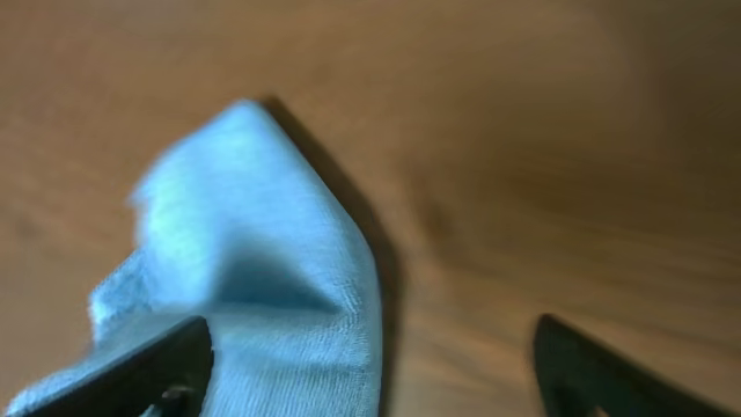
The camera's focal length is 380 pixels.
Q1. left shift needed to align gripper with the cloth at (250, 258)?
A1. yes

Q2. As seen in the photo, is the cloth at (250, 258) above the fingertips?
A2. yes

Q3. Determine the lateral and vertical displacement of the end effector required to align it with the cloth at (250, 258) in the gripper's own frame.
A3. left: 6.0 cm; down: 3.2 cm

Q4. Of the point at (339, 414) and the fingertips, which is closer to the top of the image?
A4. the fingertips

